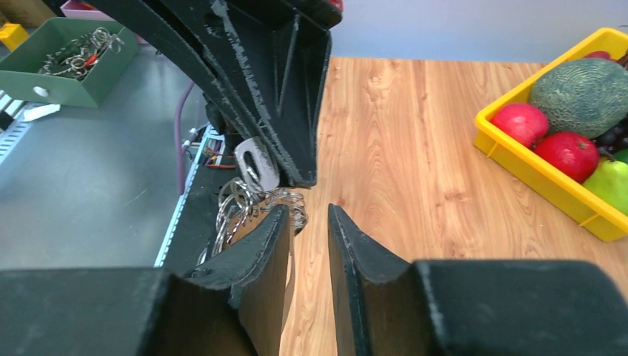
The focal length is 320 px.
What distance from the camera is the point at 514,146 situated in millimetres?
440

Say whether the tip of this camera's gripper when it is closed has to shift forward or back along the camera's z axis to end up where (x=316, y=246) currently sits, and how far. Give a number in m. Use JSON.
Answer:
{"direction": "forward", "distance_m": 0.289}

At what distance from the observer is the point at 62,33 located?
690 mm

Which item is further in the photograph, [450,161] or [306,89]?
[450,161]

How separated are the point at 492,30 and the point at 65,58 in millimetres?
889

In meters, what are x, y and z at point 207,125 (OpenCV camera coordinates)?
(-0.184, -0.090, 0.566)

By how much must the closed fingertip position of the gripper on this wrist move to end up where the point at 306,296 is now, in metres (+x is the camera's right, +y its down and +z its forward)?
(0.001, 0.134, 0.252)

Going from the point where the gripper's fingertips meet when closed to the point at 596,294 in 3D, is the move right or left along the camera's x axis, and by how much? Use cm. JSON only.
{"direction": "right", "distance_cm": 3.5}

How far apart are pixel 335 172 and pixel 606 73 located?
1.286ft

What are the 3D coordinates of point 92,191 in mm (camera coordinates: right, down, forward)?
(-347, 25, 500)

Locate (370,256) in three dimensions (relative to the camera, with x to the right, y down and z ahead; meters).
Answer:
(0.016, 0.022, 0.085)

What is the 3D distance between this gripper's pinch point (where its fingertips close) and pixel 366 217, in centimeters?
32.4

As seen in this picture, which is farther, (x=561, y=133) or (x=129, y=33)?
(x=129, y=33)

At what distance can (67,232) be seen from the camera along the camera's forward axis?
462 millimetres

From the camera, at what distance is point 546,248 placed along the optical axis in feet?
1.38

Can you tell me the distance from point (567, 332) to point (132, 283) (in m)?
0.04

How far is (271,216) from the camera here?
0.12 meters

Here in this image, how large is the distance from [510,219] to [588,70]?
0.23 meters

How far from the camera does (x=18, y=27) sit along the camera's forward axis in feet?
7.40

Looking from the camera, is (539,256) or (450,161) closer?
(539,256)

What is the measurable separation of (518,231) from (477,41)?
413mm

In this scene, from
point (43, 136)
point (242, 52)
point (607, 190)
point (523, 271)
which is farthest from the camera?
point (43, 136)

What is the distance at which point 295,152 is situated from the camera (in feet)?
0.49

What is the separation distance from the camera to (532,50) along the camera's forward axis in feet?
2.13

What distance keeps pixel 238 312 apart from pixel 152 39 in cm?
12.7

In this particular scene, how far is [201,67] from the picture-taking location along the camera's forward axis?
0.449 feet

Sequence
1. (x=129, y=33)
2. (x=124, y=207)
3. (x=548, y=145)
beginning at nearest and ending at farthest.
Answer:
(x=548, y=145) < (x=124, y=207) < (x=129, y=33)
